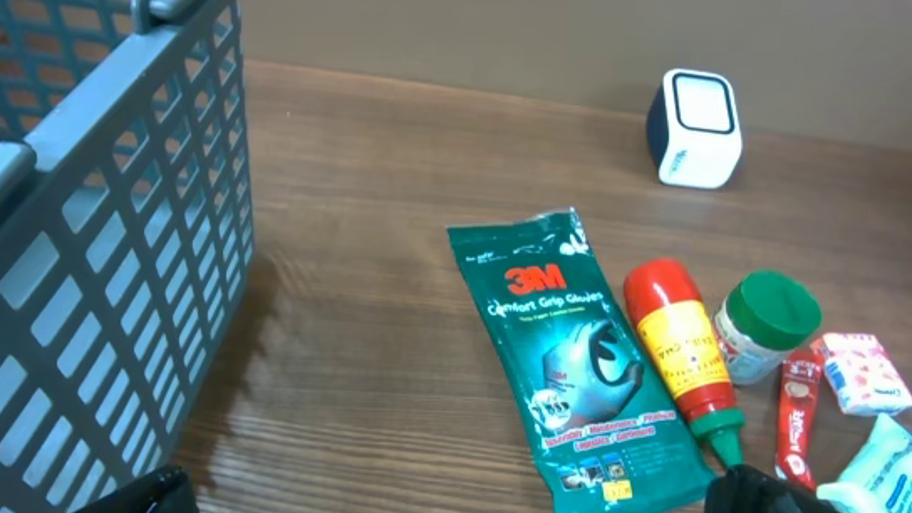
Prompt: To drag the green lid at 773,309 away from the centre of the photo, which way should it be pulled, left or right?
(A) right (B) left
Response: (A) right

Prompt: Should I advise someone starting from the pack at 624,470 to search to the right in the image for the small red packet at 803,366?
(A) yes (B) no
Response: (A) yes

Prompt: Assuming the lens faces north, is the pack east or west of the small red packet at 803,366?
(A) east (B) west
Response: (B) west

